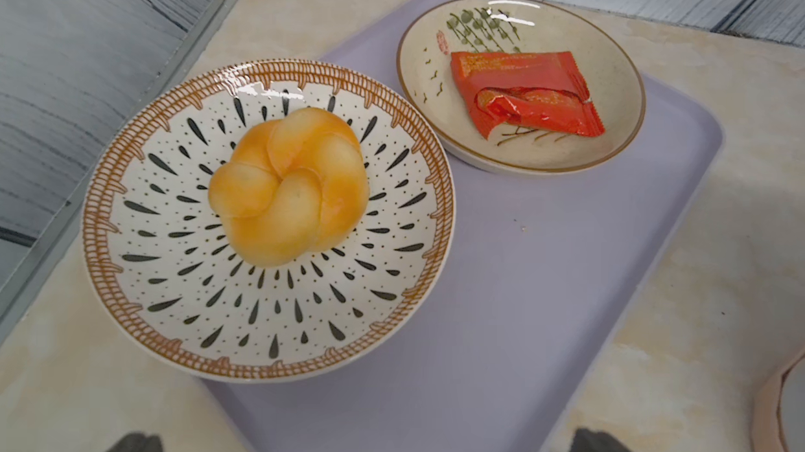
Query: Is the red snack packet located at (526, 89) to the gripper's left or to its right?
Result: Right
Query: How far must the end effector move forward until its tips are level with the red snack packet located at (526, 89)?
Result: 0.256 m
